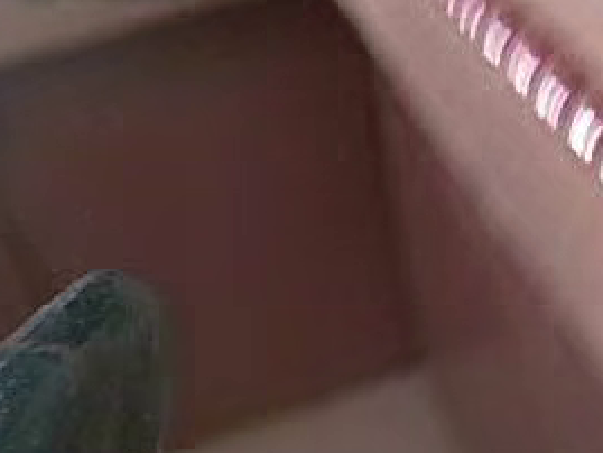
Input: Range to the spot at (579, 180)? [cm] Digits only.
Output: 22.5
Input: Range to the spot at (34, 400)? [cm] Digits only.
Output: 7.2
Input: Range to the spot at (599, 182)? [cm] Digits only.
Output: 21.5
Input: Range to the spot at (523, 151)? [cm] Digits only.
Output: 26.3
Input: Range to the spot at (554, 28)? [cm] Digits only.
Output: 26.2
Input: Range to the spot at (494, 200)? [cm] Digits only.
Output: 31.1
